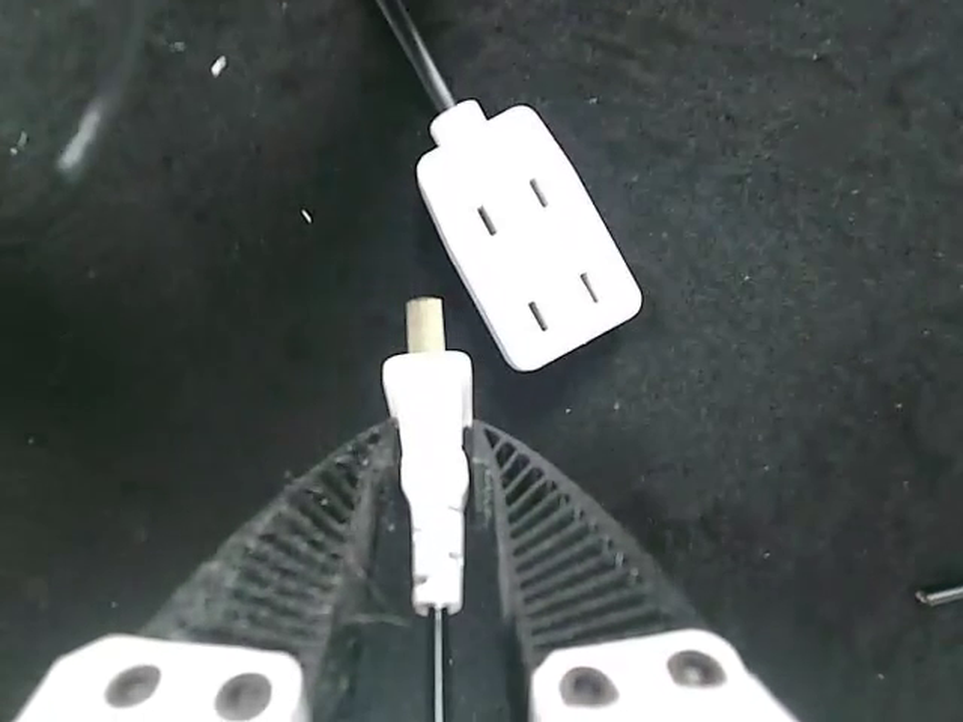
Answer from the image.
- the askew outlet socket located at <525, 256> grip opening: 3cm
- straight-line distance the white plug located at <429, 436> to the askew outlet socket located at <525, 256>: 4cm
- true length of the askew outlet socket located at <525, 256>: 5cm
